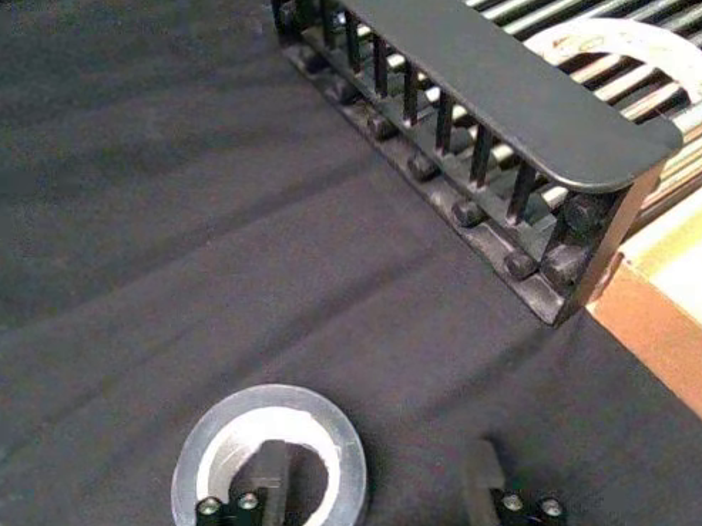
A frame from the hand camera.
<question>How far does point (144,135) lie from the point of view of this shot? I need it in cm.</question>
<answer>29.1</answer>
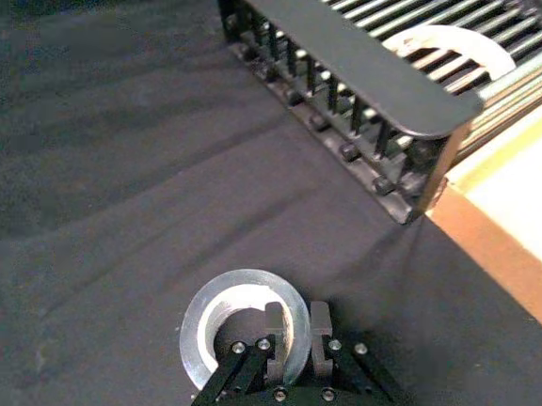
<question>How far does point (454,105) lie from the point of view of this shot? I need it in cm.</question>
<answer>14.2</answer>
